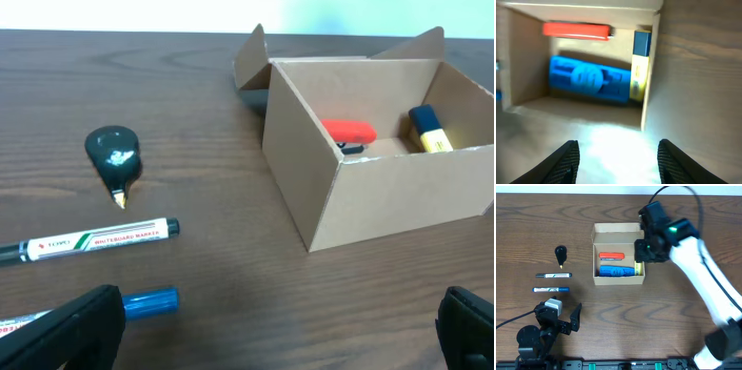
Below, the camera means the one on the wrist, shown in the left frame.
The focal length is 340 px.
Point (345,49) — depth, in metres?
0.578
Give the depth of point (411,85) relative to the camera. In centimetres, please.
34.9
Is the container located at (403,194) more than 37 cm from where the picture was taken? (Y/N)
N
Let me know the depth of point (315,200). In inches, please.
9.5
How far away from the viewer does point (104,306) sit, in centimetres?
9.1
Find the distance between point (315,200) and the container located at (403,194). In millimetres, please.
69
